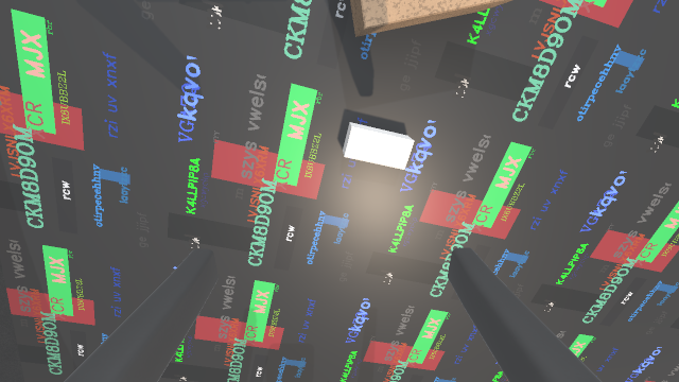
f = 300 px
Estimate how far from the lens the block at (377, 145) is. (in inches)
9.1
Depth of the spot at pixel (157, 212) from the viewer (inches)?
10.4
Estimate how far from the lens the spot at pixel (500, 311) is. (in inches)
3.9
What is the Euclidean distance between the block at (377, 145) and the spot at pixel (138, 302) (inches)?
11.2
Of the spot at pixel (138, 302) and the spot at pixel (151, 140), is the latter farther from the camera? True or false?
false
